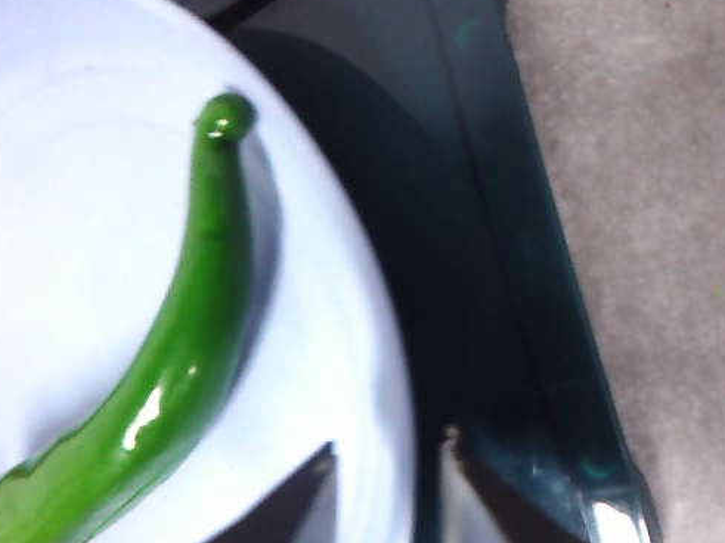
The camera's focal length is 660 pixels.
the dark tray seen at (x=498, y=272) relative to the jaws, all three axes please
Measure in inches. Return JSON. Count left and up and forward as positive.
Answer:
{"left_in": -0.9, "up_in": 1.4, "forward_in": 0.6}
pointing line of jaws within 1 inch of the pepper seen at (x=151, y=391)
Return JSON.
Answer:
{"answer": false}
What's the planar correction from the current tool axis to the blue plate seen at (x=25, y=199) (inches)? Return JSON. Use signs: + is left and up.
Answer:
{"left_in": 4.0, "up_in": 1.5}
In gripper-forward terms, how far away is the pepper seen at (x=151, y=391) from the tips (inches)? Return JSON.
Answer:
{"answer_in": 0.7}
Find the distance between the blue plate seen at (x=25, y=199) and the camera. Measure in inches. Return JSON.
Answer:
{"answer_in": 7.4}
